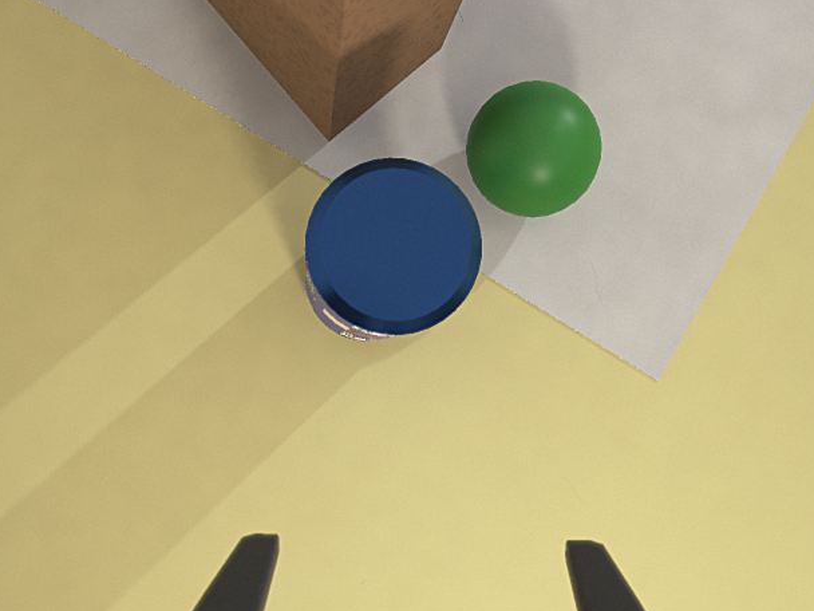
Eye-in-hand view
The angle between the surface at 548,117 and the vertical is 77°.
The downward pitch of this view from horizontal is 83°.
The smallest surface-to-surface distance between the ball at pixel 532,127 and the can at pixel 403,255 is 3 cm.
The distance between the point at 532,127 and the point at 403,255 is 11 cm.
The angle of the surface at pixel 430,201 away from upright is 90°.
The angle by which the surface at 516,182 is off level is 50°.
